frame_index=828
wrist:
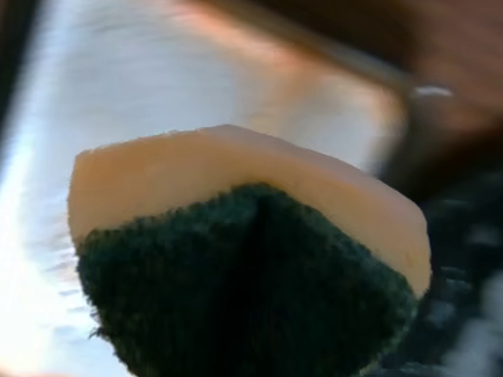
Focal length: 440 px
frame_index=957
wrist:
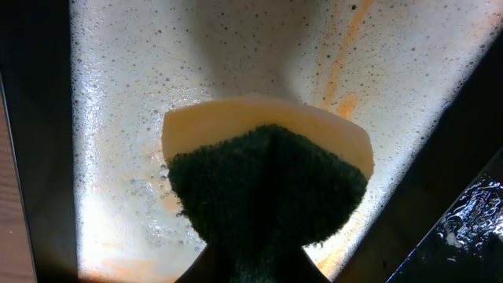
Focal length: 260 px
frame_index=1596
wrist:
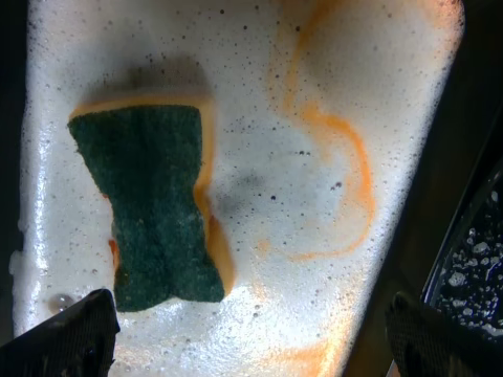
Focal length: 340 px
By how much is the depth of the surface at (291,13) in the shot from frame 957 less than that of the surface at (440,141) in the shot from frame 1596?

0.059 m.

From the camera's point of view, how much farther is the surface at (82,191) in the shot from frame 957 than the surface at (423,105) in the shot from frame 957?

0.022 m.

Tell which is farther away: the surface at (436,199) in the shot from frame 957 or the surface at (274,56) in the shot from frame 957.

The surface at (436,199) in the shot from frame 957.

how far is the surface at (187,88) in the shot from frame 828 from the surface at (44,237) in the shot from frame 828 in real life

0.117 m.

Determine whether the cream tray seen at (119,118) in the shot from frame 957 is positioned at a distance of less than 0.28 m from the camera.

Yes.

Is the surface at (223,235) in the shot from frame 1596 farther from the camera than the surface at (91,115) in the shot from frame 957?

Yes.

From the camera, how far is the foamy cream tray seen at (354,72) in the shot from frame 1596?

0.155 m.

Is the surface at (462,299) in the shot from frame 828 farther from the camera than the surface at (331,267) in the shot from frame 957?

Yes.

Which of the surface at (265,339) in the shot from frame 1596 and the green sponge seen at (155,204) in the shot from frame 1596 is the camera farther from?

The surface at (265,339) in the shot from frame 1596.

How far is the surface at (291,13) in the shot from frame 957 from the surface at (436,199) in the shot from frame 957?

0.133 m.

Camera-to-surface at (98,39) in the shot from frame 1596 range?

0.139 m.

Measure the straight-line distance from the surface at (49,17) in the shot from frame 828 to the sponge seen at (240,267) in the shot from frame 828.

0.195 m.

